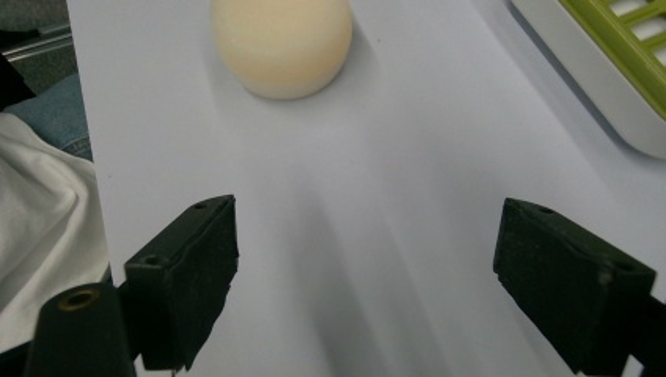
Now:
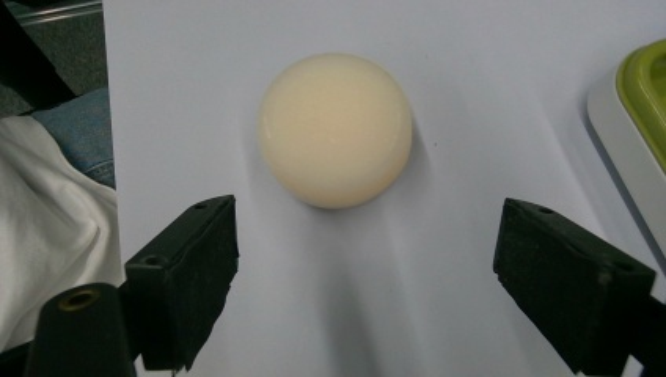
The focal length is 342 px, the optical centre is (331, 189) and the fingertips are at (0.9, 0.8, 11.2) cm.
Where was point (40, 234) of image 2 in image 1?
[17, 197]
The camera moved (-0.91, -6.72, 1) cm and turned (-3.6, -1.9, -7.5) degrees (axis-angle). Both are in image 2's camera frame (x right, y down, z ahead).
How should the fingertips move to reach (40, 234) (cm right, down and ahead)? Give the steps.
Same point in image 1: (17, 197)
Lens distortion: small
With the camera's turn undone = (17, 197) rotated by (3.6, 1.9, 7.5) degrees = (39, 136)
Parallax in y = 136 - 234 = -98 px
Pixels from centre = 136 - 189 = -53 px
Depth = (focal length * move down - pixels from centre * move ahead) / parallax = (342 * (-6.72) - (-53) * 1) / (-98) = (-2298.24 - (-53)) / (-98) = -2245.24 / (-98) = 22.9 cm
Right of the camera ~ -19.7 cm
Down from the camera ~ 3.1 cm
Offset = (right, down, depth) - fingertips = (-19.7, 3.1, 22.9) - (0.9, 0.8, 11.2) = (-20.6, 2.3, 11.7) cm
Would the fingertips close on that exact spot? no
